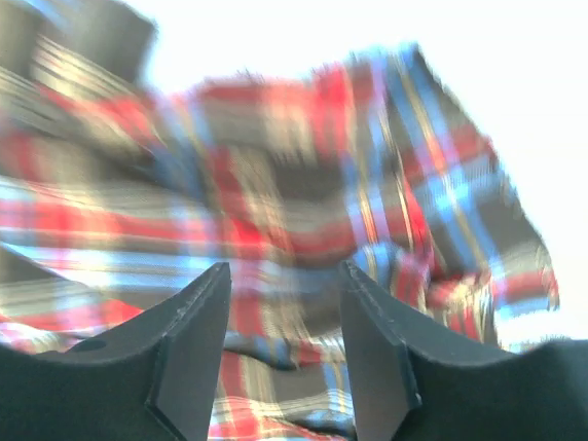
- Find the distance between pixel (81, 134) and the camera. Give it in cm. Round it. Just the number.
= 24
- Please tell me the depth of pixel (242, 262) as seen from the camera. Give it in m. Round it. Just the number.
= 0.26
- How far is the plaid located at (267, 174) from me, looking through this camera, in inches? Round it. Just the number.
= 10
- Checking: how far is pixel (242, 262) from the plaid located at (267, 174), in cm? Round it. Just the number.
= 6
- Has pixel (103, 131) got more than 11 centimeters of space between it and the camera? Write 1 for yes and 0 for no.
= 1
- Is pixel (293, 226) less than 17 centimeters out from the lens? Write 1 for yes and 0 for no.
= 0
